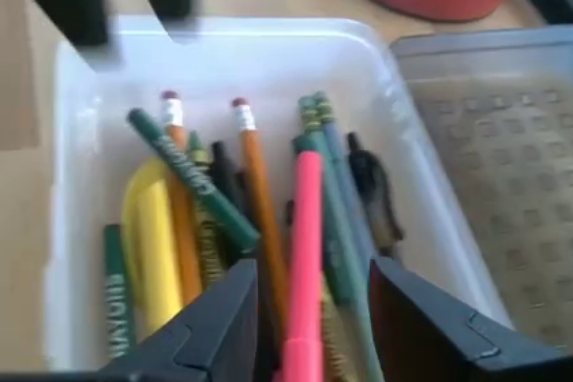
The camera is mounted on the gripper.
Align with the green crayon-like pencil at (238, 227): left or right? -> Left.
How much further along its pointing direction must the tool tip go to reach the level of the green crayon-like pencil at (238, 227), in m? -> Estimated 0.051 m.
